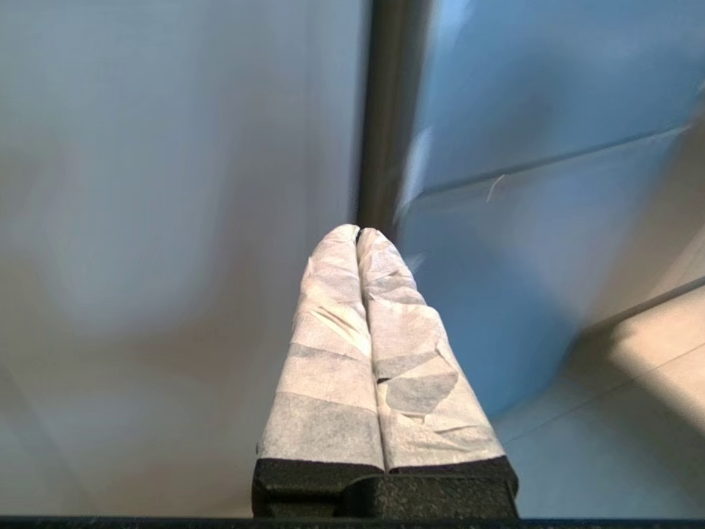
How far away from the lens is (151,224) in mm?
581

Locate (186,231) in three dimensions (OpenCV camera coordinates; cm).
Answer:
(-21.7, -4.3, 61.2)

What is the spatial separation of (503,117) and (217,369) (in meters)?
0.580

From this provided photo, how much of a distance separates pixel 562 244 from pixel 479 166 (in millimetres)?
341

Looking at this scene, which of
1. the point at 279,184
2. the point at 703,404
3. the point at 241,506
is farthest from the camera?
the point at 703,404

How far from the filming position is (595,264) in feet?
3.539

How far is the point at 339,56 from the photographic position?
22.53 inches

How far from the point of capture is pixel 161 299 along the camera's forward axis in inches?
25.73

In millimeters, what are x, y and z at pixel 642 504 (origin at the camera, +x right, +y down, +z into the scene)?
(689, 576, 1218)

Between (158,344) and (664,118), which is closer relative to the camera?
(158,344)

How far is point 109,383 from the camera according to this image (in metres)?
0.695

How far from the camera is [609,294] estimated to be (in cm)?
141.6

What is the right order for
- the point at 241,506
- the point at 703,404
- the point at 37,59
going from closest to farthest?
the point at 37,59 < the point at 241,506 < the point at 703,404

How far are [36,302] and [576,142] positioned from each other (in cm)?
80.2

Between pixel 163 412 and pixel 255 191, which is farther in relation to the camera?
pixel 163 412

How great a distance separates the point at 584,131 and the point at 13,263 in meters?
0.810

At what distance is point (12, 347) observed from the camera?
58.0 centimetres

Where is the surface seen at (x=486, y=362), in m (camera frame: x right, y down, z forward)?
(0.289, 0.215, 1.093)

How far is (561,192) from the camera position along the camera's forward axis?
33.26 inches

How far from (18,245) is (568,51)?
28.02 inches

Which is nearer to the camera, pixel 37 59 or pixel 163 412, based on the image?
pixel 37 59

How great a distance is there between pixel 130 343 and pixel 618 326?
1563 millimetres

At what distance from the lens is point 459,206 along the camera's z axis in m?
0.731
